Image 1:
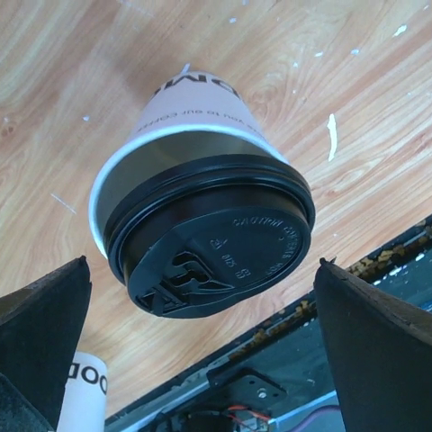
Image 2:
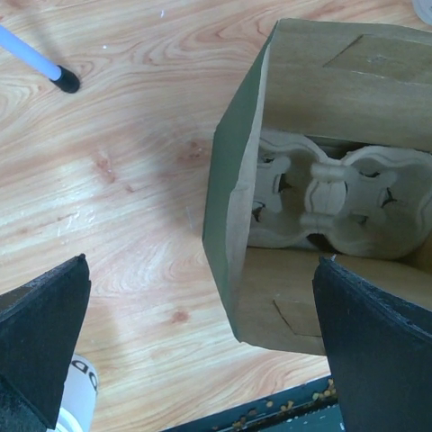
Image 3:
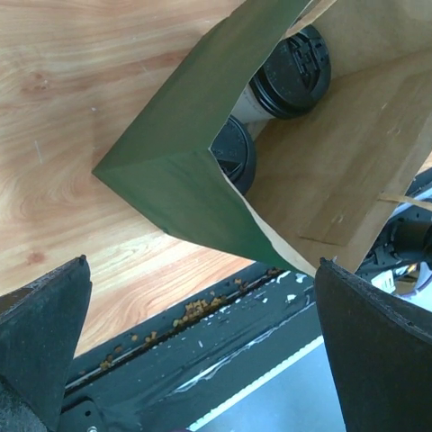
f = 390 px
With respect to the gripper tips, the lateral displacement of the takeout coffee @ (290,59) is 2.9 in right.
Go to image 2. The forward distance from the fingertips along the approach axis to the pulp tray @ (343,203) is 6.2 in.
